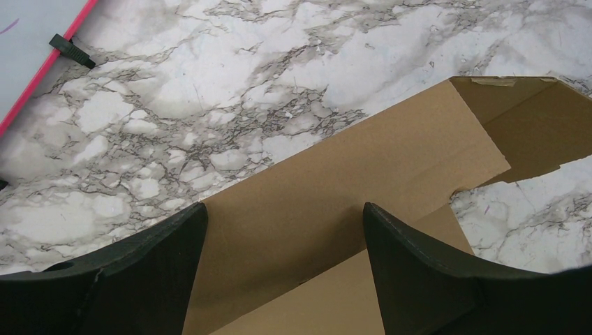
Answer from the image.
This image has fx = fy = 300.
What distance separates the point at <258, 106> from the camera? Roughly is fine.
340mm

The point at <128, 131> — depth? Roughly is fine.
326mm

Does the point at <364, 179> lie beyond 200mm of the camera?
no

Does the point at <79, 205> lie beyond 700mm of the camera?
no

The point at <402, 174> vs the point at <26, 234>, which is nearer the lens?
the point at <402, 174>

what depth is the point at <465, 193> at
Roughly is fine.
354mm

Measure the straight-line distance from the point at <465, 193> to the point at <128, 131>. Roughly is fine.
388mm

